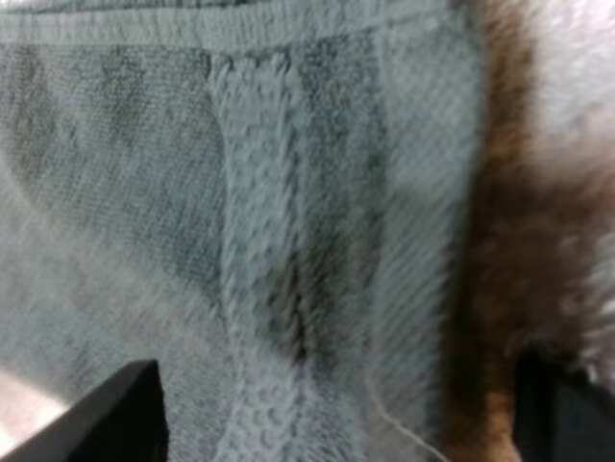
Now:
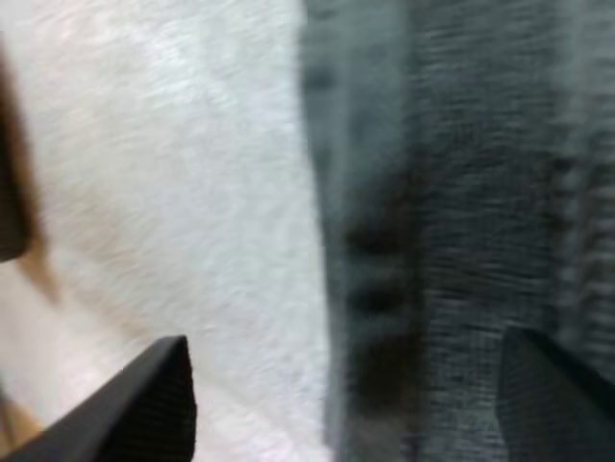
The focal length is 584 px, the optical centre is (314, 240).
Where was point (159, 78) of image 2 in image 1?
out of view
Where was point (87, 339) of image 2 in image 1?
out of view
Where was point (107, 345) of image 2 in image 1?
out of view
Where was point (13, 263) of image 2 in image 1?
out of view
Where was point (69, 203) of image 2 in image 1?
out of view
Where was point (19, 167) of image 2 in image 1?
out of view
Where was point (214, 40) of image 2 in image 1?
out of view
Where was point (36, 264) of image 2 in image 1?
out of view
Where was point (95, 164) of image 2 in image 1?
out of view
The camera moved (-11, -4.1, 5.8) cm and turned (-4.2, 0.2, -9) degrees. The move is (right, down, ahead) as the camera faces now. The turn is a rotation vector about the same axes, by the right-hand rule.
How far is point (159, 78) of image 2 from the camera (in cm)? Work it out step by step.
Same point in image 1: out of view, so can't triangulate
Estimated depth ≈ 21.0 cm
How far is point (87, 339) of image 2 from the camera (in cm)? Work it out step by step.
Same point in image 1: out of view, so can't triangulate
Estimated depth ≈ 33.6 cm
